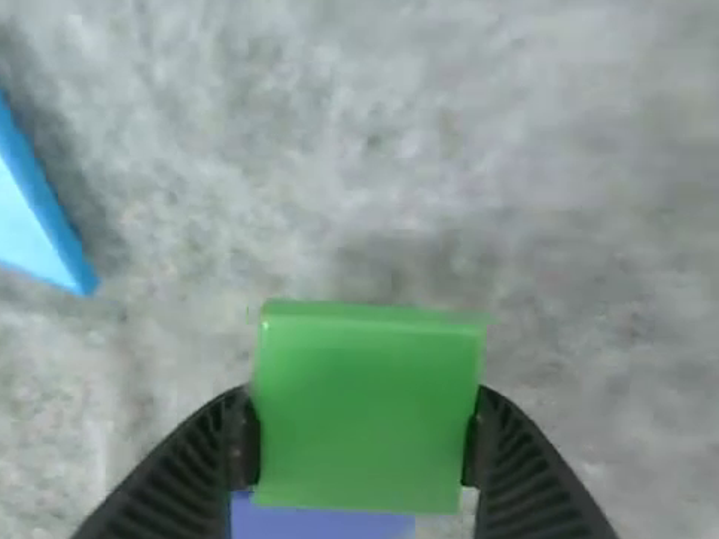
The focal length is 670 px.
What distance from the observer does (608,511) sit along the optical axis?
0.528 feet

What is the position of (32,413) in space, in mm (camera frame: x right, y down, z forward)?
(-69, 30, 143)

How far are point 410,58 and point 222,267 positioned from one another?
0.055m

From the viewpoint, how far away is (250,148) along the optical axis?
0.430ft

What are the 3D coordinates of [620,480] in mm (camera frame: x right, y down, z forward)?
(63, 51, 159)

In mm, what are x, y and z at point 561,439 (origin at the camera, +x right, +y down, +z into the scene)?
(47, 40, 154)

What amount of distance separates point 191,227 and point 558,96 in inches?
3.02

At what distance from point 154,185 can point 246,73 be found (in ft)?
0.091

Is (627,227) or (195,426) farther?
(627,227)

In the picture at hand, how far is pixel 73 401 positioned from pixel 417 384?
0.075 metres

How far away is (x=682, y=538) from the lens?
0.165 m

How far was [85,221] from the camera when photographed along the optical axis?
0.133 metres

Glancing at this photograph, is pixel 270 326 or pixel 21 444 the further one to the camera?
pixel 21 444

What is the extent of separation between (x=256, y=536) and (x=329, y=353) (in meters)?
0.052

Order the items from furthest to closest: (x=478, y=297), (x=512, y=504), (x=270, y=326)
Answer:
(x=478, y=297)
(x=270, y=326)
(x=512, y=504)

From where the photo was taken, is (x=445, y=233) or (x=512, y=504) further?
(x=445, y=233)

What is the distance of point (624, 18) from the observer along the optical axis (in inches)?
5.08

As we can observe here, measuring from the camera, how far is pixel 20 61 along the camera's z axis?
4.89 inches

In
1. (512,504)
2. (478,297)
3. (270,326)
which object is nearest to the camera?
(512,504)

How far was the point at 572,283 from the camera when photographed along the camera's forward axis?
0.471 ft

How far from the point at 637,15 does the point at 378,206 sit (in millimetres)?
61

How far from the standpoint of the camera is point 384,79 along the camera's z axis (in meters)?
0.129

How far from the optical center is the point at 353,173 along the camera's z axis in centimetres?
13.4
